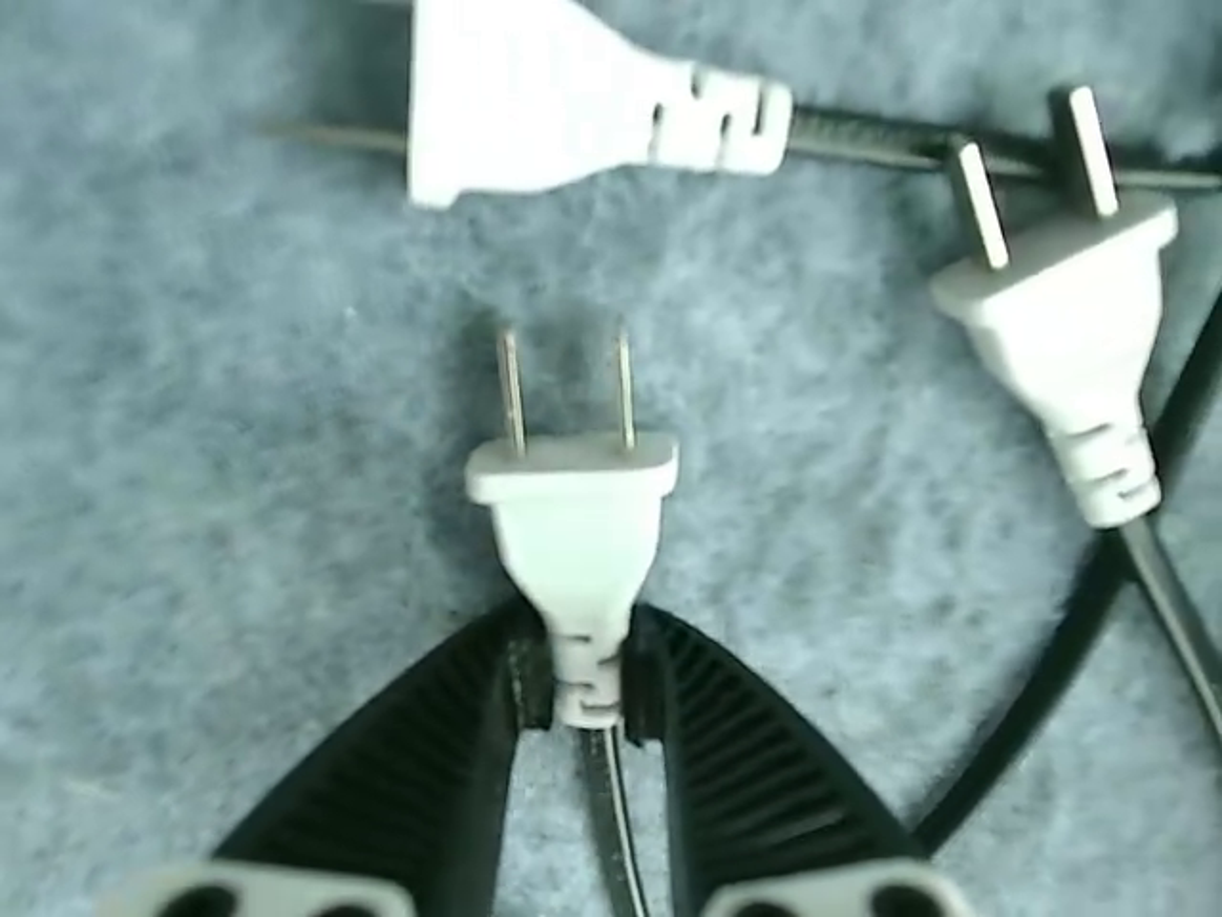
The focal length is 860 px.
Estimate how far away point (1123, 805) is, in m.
0.14
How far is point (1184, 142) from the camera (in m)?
0.10
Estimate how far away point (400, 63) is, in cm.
9.4
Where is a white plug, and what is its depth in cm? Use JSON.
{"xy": [531, 96], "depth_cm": 9.0}
